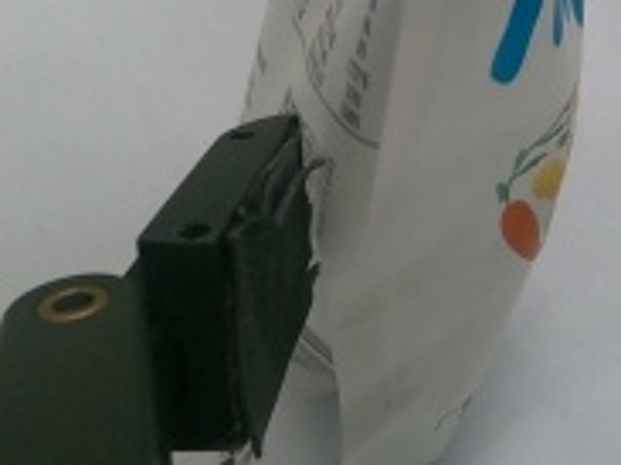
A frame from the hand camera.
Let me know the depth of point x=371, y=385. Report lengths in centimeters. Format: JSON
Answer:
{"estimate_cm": 11.6}
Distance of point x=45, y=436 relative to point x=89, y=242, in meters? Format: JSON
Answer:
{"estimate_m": 0.131}
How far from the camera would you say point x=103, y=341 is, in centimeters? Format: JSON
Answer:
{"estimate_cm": 7.2}
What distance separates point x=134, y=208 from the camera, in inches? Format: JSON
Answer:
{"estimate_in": 7.7}
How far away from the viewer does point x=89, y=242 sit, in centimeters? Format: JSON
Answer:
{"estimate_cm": 18.9}
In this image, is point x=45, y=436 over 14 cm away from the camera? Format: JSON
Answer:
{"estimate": false}
